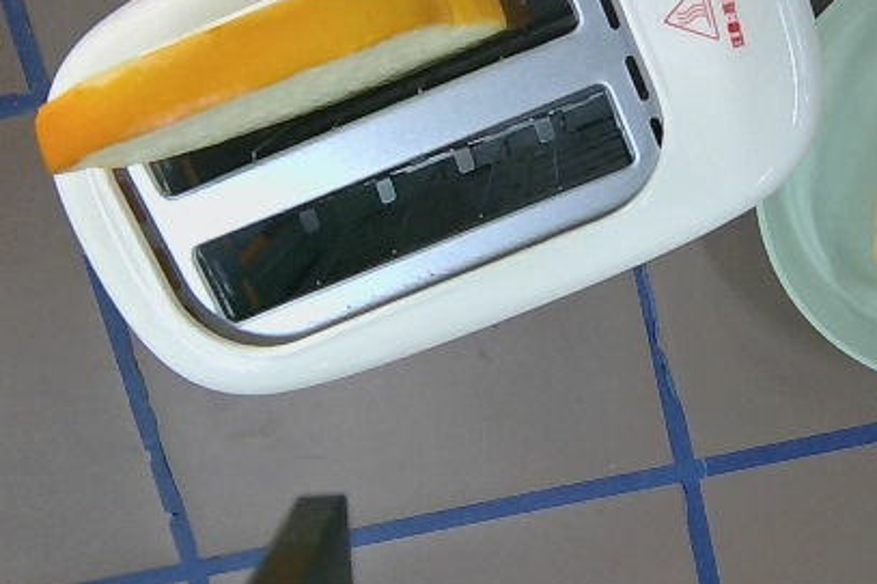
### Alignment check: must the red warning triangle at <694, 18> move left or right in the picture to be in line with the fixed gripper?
left

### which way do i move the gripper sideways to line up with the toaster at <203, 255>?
left

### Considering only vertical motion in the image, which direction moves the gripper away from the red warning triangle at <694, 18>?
down

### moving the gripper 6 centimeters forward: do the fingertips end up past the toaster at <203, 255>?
no

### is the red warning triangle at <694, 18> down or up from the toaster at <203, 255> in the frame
up

